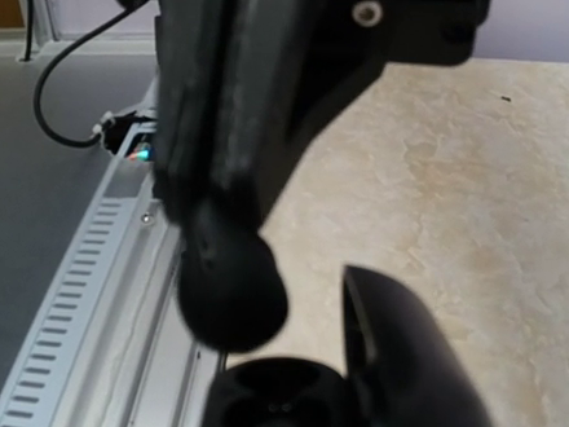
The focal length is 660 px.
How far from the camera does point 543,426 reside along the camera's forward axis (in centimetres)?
35.4

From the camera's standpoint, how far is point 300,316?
425mm

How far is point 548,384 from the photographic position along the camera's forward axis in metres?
0.38

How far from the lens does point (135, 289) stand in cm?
44.5

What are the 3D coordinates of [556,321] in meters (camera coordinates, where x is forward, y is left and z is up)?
(0.412, -0.177, -0.071)

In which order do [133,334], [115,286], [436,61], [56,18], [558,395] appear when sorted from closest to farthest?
[436,61], [558,395], [133,334], [115,286], [56,18]

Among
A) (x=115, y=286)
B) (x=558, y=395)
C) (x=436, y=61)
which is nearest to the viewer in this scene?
(x=436, y=61)

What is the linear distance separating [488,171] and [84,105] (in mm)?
393

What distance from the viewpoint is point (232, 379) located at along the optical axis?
106 millimetres

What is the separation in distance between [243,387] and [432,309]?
340 millimetres

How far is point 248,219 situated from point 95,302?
0.37 meters

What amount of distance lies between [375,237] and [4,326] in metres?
0.27

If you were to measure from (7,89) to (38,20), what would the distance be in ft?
0.40

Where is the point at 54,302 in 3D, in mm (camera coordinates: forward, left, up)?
(436, 157, -61)

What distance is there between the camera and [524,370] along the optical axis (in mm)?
384

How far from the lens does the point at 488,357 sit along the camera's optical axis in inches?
15.49

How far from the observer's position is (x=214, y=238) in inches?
3.47

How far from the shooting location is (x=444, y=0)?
5.78 inches

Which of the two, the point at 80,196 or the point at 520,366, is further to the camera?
the point at 80,196

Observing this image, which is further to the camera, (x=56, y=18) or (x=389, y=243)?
(x=56, y=18)

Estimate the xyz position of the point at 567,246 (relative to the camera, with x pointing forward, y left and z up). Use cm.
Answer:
(46.5, -20.8, -2.5)

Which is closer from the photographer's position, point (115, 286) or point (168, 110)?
point (168, 110)

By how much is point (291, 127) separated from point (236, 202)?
31mm
